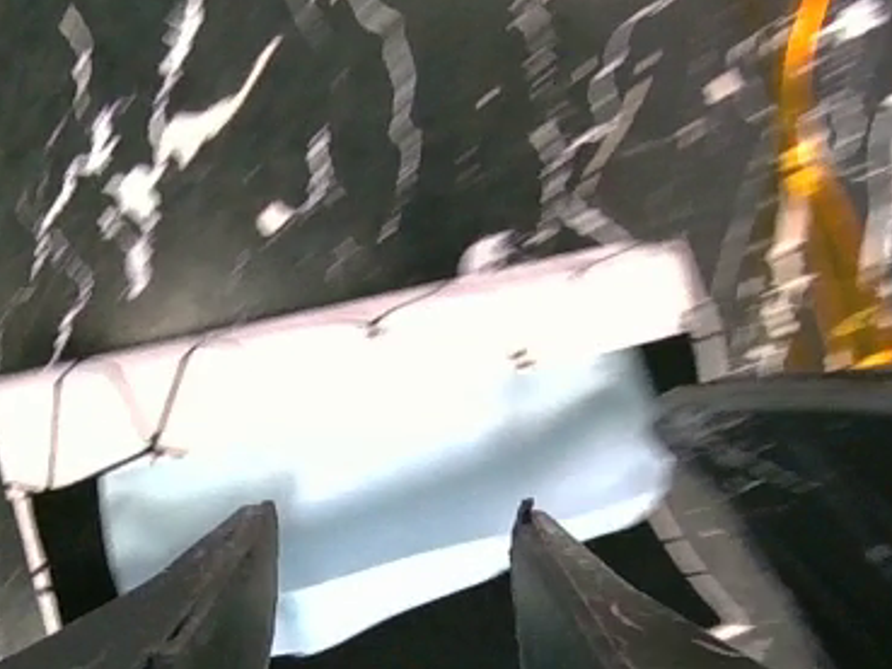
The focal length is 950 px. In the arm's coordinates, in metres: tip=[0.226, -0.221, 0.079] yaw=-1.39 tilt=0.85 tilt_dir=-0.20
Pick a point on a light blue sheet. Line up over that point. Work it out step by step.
Light blue sheet: at (397, 493)
Spot straight below the gripper: (274, 470)
Offset right in the image ≈ 0.029 m
Offset up in the image ≈ -0.006 m
Image right, in the arm's axes = (cos(yaw), sin(yaw)) = (cos(-1.39), sin(-1.39)) = (0.180, -0.984)
Image up, in the arm's axes = (-sin(yaw), cos(yaw)) = (0.984, 0.180)
Move = offset right * image right + offset up * image up = 0.029 * (0.180, -0.984) + (-0.006) * (0.984, 0.180) = (-0.001, -0.030) m
New position = tip + move = (0.226, -0.221) + (-0.001, -0.030) = (0.225, -0.251) m
Length of the move = sqrt((-0.001)^2 + (-0.030)^2) = 0.030 m
Lined up before the move (within 0.02 m)? 0.030 >= 0.02, so no
